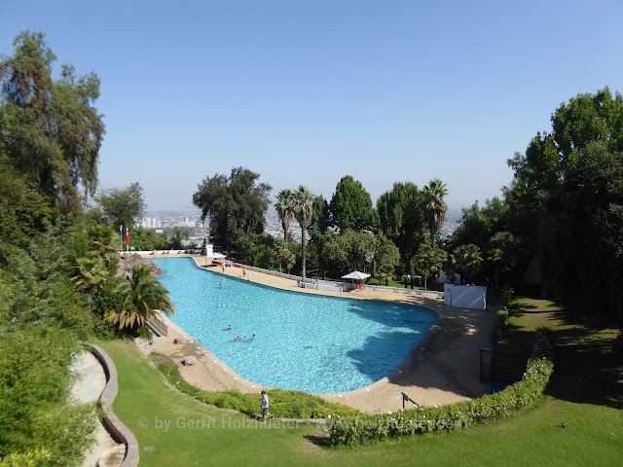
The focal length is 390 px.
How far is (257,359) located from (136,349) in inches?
265

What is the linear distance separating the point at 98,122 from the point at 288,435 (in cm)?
2774

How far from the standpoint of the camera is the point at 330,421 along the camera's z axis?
39.4ft

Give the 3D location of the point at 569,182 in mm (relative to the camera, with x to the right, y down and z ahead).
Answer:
(11561, -2286, 17641)

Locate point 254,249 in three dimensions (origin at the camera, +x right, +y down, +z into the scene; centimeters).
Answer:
(-754, 213, 5219)

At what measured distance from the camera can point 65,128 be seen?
27516 mm

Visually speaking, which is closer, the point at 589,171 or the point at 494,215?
the point at 589,171

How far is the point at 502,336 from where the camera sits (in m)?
22.0

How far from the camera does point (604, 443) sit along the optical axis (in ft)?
36.7

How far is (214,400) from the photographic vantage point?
51.2 ft

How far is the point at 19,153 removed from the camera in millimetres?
26062

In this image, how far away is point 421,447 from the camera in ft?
37.0

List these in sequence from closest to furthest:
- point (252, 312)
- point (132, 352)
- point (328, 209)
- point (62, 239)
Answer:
point (132, 352) → point (62, 239) → point (252, 312) → point (328, 209)

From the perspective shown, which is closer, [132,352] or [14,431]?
[14,431]

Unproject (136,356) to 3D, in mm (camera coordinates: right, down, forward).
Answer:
(-9097, 6411, 20531)

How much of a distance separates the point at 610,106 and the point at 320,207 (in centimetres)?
3821

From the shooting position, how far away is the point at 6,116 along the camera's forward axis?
83.7 feet

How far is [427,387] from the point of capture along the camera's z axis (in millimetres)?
18031

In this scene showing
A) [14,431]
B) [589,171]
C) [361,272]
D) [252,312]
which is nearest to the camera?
[14,431]

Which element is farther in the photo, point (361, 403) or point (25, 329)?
point (361, 403)

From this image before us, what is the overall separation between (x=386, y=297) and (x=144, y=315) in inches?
797

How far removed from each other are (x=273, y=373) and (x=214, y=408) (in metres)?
6.79

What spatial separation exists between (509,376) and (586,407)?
5.32m
